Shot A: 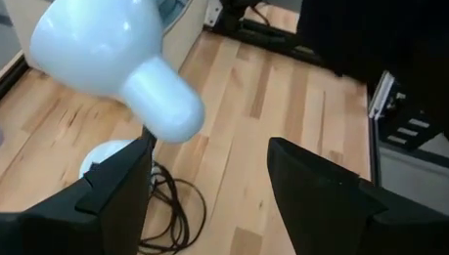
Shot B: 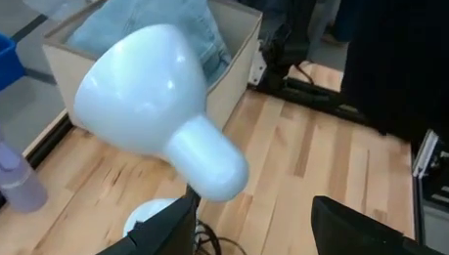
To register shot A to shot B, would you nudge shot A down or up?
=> down
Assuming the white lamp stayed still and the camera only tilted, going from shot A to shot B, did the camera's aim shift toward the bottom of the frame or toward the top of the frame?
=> toward the top of the frame
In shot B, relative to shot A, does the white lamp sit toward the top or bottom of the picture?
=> bottom
